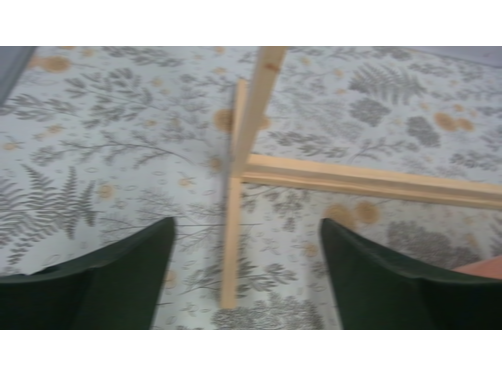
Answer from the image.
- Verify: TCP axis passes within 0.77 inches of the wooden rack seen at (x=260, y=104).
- nope
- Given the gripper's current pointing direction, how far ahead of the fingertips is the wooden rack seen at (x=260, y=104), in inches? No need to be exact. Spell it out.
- three inches
